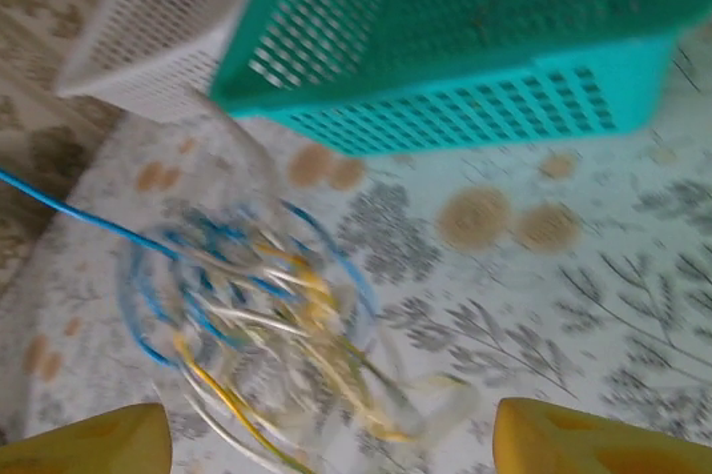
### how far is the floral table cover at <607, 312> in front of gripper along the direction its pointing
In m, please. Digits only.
0.125

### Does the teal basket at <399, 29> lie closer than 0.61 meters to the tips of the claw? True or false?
True.

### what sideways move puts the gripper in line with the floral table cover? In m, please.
right 0.127

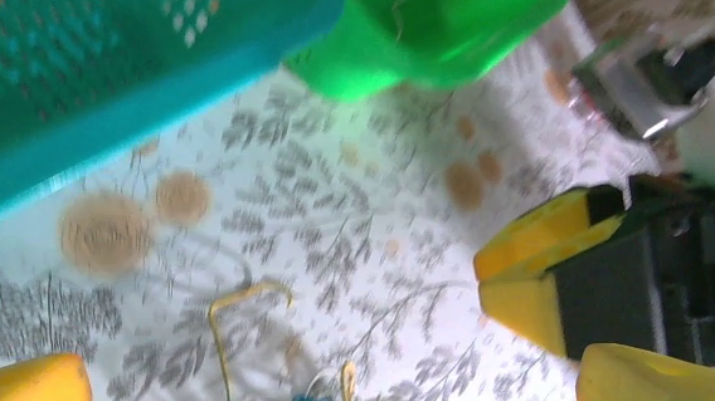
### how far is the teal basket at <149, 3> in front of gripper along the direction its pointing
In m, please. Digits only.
0.219

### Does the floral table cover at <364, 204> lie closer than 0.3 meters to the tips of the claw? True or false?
True.

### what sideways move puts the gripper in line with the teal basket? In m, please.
left 0.099

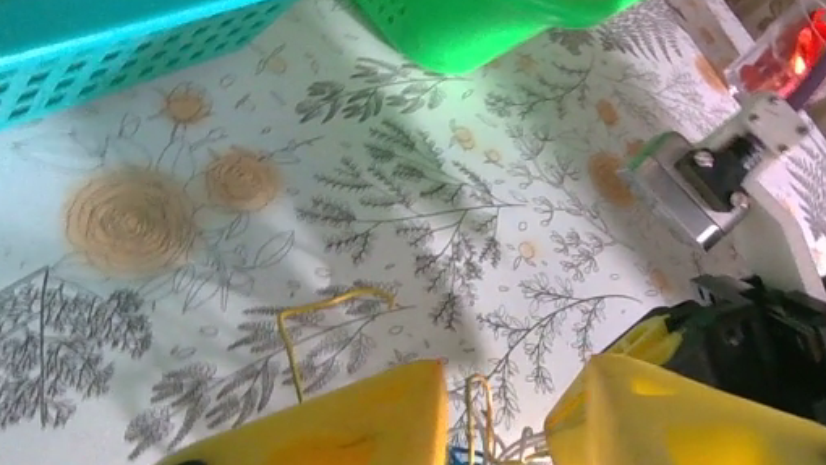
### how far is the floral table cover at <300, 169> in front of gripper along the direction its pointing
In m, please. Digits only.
0.169

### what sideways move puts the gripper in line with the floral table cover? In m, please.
left 0.090

